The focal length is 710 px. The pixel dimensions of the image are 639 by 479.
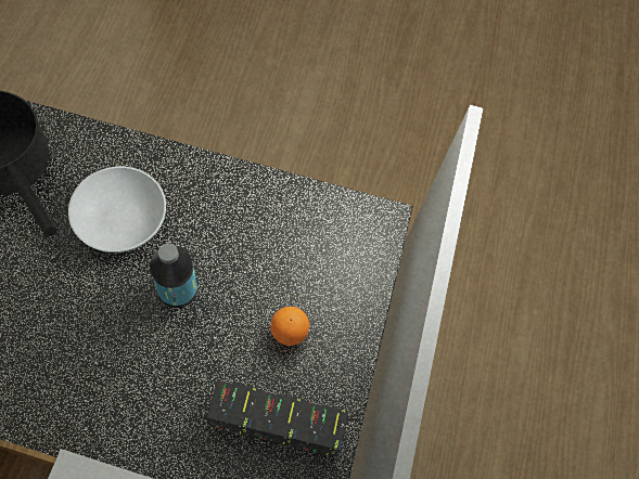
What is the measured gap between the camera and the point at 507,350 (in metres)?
2.20

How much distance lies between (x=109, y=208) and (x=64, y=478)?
0.51 m

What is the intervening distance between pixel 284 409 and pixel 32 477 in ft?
1.34

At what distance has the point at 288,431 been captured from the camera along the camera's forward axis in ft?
3.63

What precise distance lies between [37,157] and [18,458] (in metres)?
0.53

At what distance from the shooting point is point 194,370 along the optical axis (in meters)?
1.21

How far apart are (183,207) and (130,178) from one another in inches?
4.39

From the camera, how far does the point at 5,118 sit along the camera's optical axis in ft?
4.47

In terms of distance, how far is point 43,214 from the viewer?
1173 mm

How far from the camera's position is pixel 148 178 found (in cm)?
130.6

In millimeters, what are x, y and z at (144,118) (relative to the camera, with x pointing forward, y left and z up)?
(2427, 597, 413)

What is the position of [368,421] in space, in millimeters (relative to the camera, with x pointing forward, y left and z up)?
(1280, -88, -326)

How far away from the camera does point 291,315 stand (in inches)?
47.16

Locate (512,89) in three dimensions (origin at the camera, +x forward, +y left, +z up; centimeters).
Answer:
(261.7, -70.7, 55.0)

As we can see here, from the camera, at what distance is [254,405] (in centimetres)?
111.7

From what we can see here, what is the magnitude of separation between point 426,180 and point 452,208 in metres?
1.44

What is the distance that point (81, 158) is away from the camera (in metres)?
1.35
